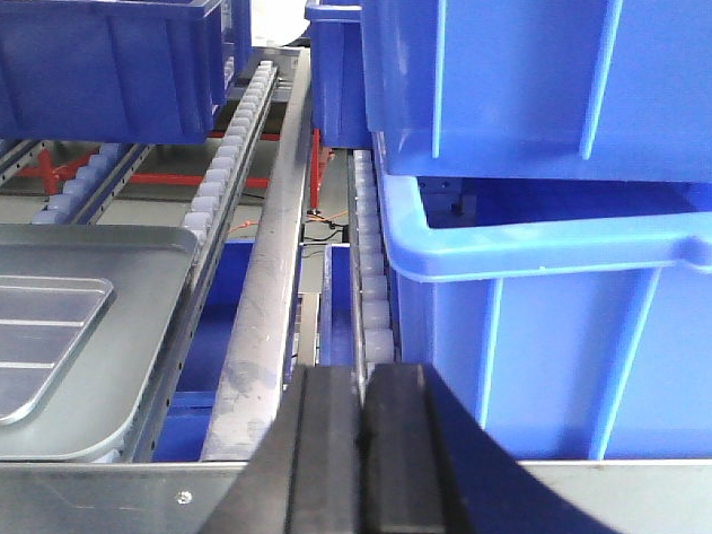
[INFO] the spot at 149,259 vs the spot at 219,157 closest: the spot at 149,259
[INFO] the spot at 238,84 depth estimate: 39 inches
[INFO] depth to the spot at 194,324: 17 inches
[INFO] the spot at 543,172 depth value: 11 inches
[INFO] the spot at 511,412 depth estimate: 11 inches
